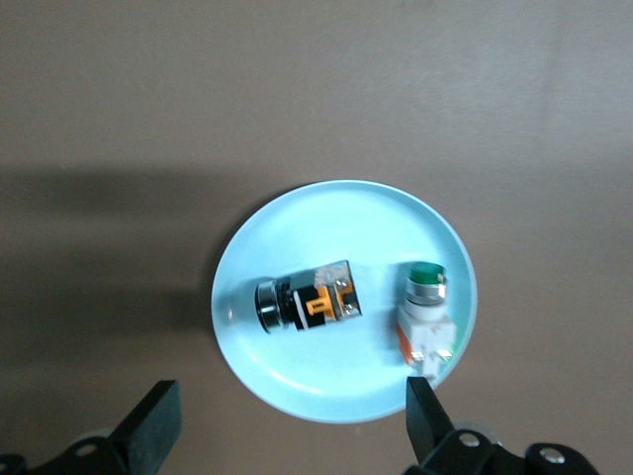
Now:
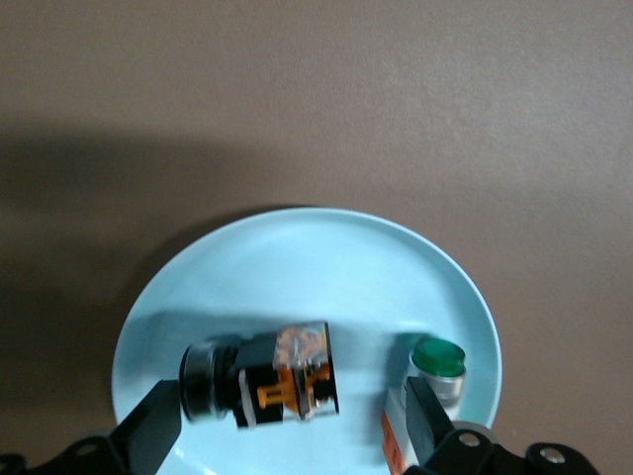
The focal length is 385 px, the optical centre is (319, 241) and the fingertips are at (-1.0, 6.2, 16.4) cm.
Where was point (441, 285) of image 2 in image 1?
[424, 226]
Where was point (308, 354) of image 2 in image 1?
[336, 278]
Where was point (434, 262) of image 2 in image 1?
[417, 210]
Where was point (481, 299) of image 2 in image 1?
[452, 232]
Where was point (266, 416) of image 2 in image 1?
[314, 321]
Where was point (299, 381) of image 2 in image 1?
[332, 295]
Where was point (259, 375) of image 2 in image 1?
[306, 293]
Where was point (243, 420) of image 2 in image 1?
[300, 324]
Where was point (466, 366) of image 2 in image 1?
[447, 277]
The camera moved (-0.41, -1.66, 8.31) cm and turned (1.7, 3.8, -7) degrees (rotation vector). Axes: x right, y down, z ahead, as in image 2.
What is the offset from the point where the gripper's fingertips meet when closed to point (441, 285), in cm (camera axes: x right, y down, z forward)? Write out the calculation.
Same point in image 1: (424, 226)
Lens distortion: small
Without the rotation = (424, 226) rotated by (-1.7, -3.8, 7) degrees = (397, 249)
Shift in x = 397 − 441 = -44 px
Pixels from centre = 397 − 319 = 78 px
Depth = (focal length × move right − pixels from centre × move ahead) / shift = (385 × (-0.41) − 78 × 8.31) / (-44) = (-157.85 − 648.18) / (-44) = -806.03 / (-44) = 18.3 cm
Right of the camera = (x − centre x) × depth / focal length = (441 − 319) × 18.3 / 385 = 5.8 cm
Down from the camera = (y − centre y) × depth / focal length = (285 − 241) × 18.3 / 385 = 2.1 cm
Offset = (right, down, depth) − fingertips = (5.8, 2.1, 18.3) − (-1.0, 6.2, 16.4) = (6.8, -4.1, 1.9) cm
Would the fingertips close on that exact spot? no
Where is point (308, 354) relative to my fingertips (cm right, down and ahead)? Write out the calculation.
Same point in image 1: (336, 278)
Lens distortion: small
Without the rotation = (336, 278) rotated by (-1.7, -3.8, 7) degrees = (305, 290)
Shift in y = 290 − 354 = -64 px
Pixels from centre = 290 − 241 = 49 px
Depth = (focal length × move down − pixels from centre × move ahead) / shift = (385 × (-1.66) − 49 × 8.31) / (-64) = (-639.1 − 407.19) / (-64) = -1046.29 / (-64) = 16.3 cm
Right of the camera = (x − centre x) × depth / focal length = (308 − 319) × 16.3 / 385 = -0.5 cm
Down from the camera = (y − centre y) × depth / focal length = (354 − 241) × 16.3 / 385 = 4.8 cm
Offset = (right, down, depth) − fingertips = (-0.5, 4.8, 16.3) − (-1.0, 6.2, 16.4) = (0.5, -1.4, -0.1) cm
Would the fingertips close on that exact spot? maybe
